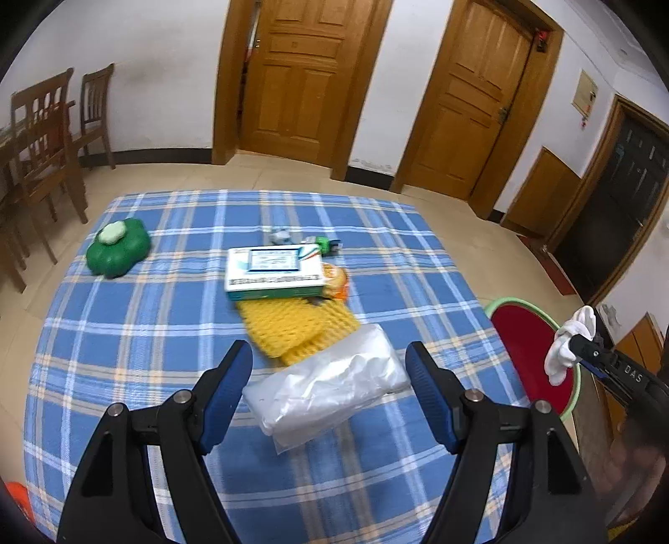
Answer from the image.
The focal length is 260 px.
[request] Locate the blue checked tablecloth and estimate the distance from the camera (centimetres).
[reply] (138, 334), 19.0 cm
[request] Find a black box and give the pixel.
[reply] I'd need a view that shows the black box, and this one doesn't.
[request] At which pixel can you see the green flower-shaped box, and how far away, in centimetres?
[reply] (119, 249), 22.1 cm
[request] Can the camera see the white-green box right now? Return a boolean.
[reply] true
